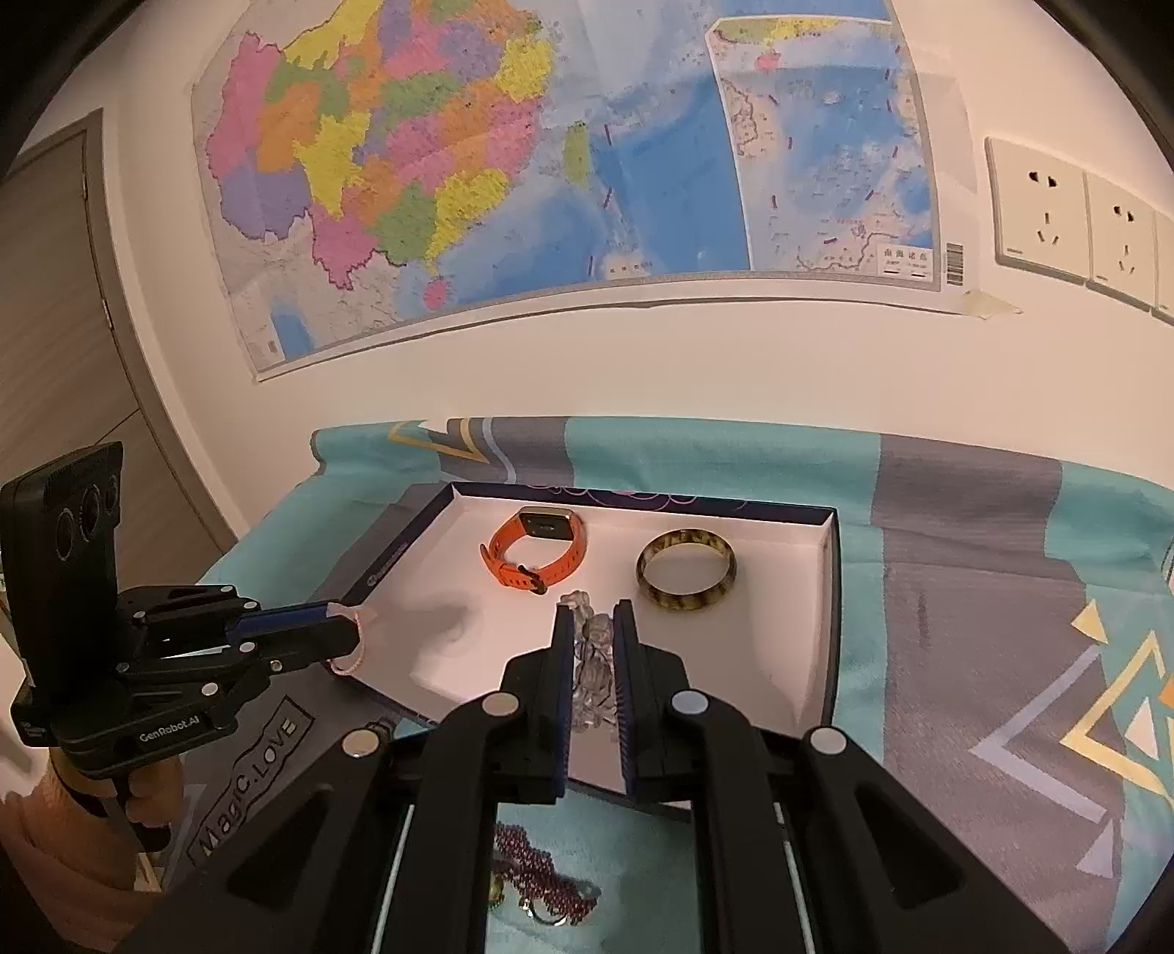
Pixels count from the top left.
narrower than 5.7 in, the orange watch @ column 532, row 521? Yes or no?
yes
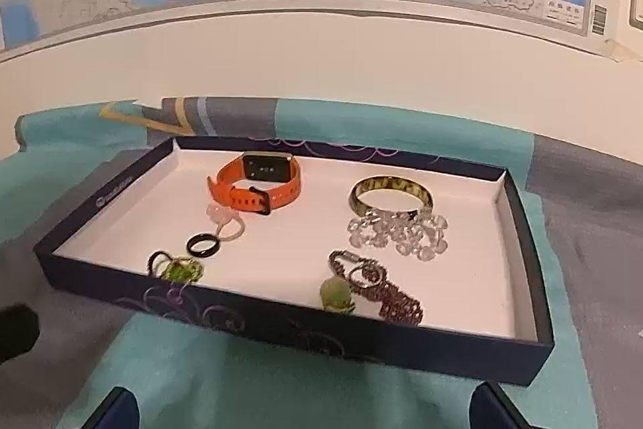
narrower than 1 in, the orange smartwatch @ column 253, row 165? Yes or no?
no
